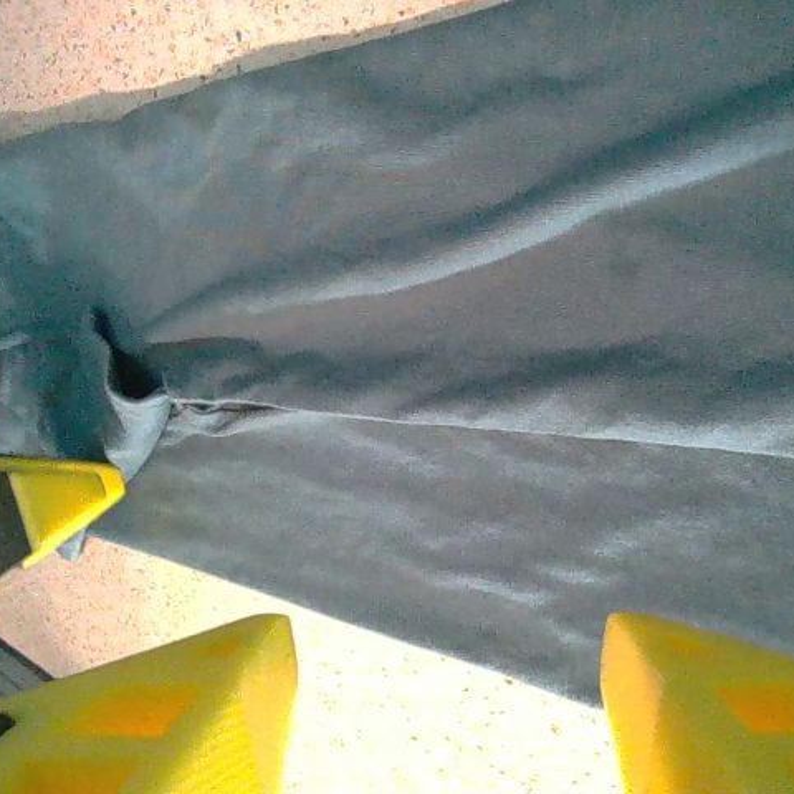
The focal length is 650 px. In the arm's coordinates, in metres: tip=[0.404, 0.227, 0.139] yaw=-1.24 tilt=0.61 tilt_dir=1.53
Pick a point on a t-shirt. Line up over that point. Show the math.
T-shirt: at (535, 331)
Spot straight below the gripper: (670, 431)
Error right in the picture ≈ -0.045 m
Error up in the picture ≈ 0.027 m
Picture right, in the arm's axes = (cos(yaw), sin(yaw)) = (cos(-1.24), sin(-1.24)) = (0.325, -0.946)
Picture up, in the arm's axes = (-sin(yaw), cos(yaw)) = (0.946, 0.325)
Move = error right · picture right + error up · picture up = -0.045 · (0.325, -0.946) + 0.027 · (0.946, 0.325) = (0.011, 0.051) m
Goal = tip + move = (0.404, 0.227) + (0.011, 0.051) = (0.415, 0.278) m
Distance to move = √(0.011² + 0.051²) = 0.052 m
Lined up before moving (within 0.02 m)? 0.052 ≥ 0.02, so no
